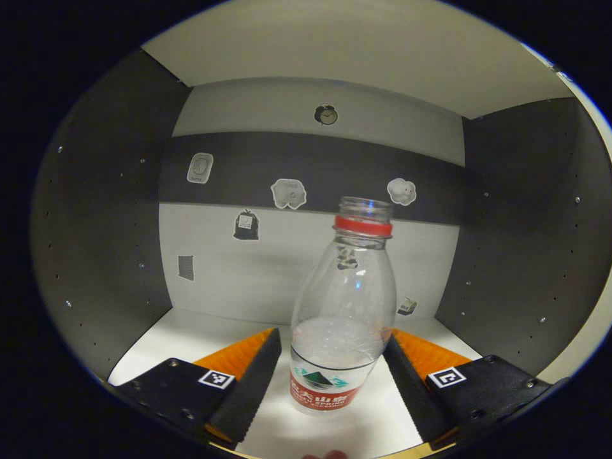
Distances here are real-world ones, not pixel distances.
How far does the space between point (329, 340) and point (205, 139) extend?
0.933 ft

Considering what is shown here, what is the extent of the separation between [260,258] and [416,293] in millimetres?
247

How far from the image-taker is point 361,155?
9.16 inches

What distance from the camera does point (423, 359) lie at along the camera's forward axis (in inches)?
3.15

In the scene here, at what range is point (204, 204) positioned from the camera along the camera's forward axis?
0.793 ft

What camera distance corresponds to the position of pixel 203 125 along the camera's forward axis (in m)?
0.222

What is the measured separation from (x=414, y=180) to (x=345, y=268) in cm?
21.1

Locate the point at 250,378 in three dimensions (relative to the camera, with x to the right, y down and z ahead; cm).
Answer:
(-3.3, 8.8, 7.6)

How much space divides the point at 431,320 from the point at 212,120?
509 millimetres

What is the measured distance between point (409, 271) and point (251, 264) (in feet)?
0.739

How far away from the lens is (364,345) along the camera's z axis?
0.095m

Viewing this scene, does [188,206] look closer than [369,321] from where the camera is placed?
No

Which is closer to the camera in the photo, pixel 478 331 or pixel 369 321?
pixel 369 321

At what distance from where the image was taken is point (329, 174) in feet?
0.779

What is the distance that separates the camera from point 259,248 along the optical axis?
255mm

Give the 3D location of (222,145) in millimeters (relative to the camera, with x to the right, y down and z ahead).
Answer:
(-112, -122, 228)

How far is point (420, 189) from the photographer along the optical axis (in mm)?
241

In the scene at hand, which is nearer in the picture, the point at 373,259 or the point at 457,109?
the point at 373,259

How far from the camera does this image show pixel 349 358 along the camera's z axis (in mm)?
94

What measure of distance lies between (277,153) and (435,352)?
26.6cm

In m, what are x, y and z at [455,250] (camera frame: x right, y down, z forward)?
(0.240, 0.039, 0.264)
